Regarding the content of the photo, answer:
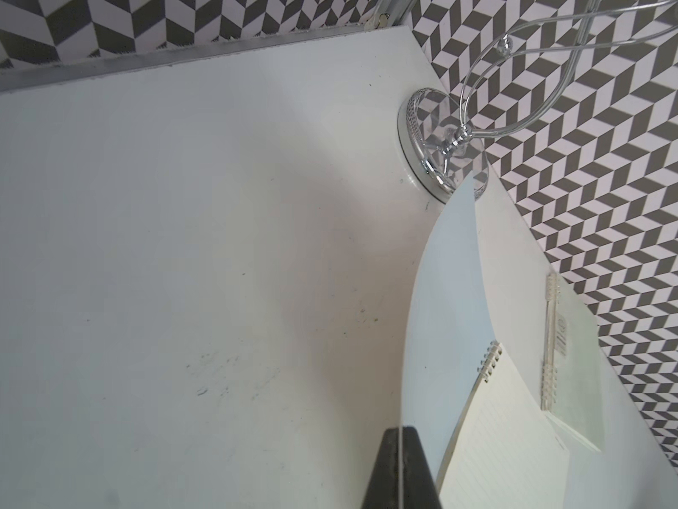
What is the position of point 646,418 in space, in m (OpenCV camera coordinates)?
(0.604, 0.301, 0.465)

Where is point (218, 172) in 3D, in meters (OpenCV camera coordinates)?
(-0.090, -0.058, 0.238)

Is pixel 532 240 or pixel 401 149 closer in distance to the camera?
pixel 401 149

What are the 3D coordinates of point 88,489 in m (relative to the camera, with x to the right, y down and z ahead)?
(-0.121, 0.107, 0.153)

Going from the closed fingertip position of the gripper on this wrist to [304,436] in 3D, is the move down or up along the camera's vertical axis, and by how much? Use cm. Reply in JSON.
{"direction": "down", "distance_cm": 6.7}

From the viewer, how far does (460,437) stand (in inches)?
9.89

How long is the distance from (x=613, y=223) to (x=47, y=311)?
60.2cm

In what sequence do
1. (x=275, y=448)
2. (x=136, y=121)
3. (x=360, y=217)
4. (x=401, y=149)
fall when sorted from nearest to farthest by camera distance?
1. (x=275, y=448)
2. (x=136, y=121)
3. (x=360, y=217)
4. (x=401, y=149)

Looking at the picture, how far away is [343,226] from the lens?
281 millimetres

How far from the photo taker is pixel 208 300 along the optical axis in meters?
0.204

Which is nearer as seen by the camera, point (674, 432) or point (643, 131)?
point (643, 131)

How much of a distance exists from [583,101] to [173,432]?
53.8 centimetres

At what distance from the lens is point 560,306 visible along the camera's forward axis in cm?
42.3

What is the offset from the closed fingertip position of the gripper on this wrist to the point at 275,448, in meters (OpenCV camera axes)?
(-0.055, 0.067, 0.100)

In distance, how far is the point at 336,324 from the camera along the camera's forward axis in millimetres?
243

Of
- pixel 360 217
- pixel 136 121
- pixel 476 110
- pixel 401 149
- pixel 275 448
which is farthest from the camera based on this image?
pixel 476 110

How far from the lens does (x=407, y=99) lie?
41.2cm

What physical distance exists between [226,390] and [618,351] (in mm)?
643

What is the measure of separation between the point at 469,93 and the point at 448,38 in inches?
3.22

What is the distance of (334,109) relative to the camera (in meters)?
0.328

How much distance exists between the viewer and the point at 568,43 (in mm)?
335

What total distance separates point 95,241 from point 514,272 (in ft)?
1.526

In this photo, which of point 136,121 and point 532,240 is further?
point 532,240

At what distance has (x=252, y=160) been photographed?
0.256 meters

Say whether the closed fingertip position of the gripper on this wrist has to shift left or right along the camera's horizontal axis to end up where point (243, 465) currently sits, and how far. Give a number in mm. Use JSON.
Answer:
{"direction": "left", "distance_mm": 72}

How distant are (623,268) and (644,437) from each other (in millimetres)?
337

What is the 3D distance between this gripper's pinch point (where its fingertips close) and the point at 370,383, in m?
0.157
